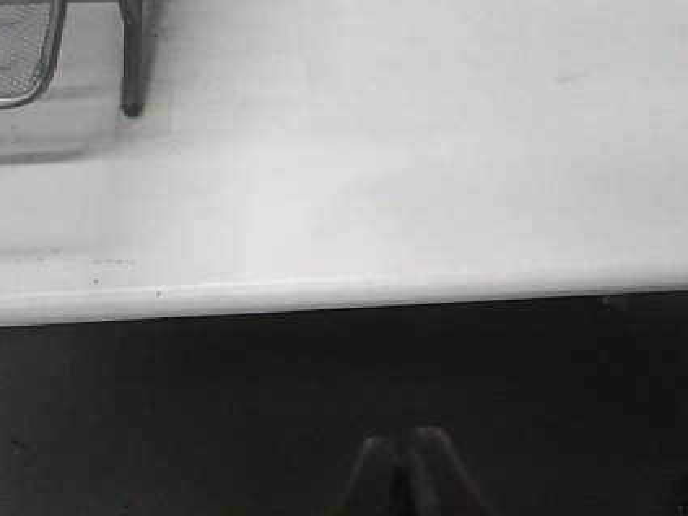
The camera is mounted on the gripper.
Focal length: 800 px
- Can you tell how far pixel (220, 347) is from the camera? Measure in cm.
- roughly 122 centimeters
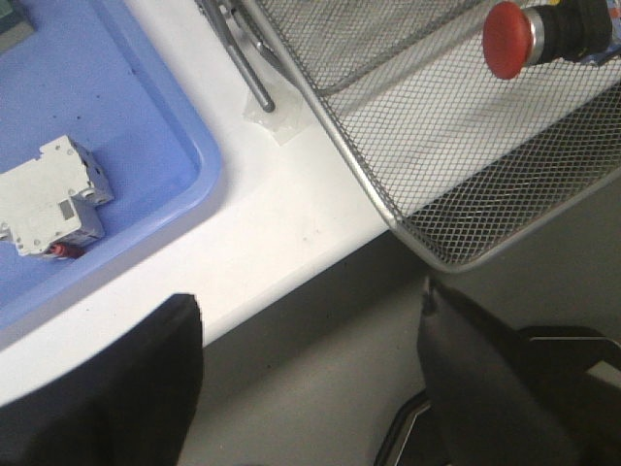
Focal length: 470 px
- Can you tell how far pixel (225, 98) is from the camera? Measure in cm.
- roughly 37 centimeters
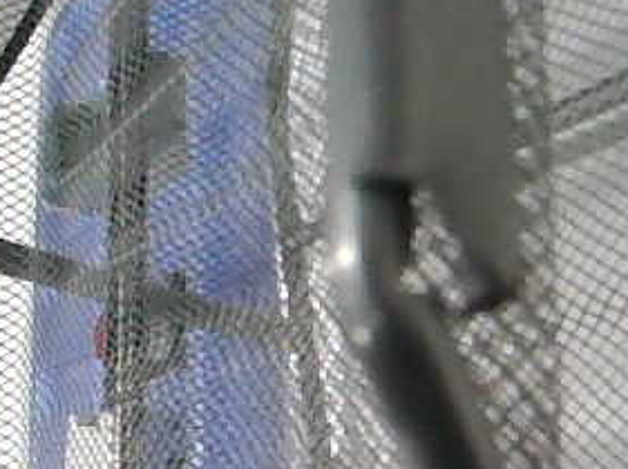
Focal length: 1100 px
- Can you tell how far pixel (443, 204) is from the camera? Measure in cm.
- roughly 6 centimeters
